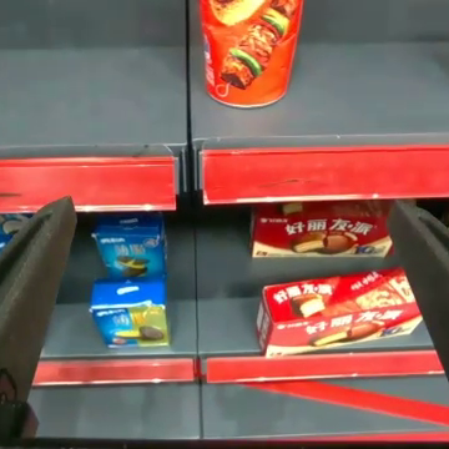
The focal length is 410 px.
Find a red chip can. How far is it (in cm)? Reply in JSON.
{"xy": [250, 26], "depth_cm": 27.3}
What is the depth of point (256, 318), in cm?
65.7
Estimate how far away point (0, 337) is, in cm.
7.7
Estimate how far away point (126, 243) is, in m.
0.612
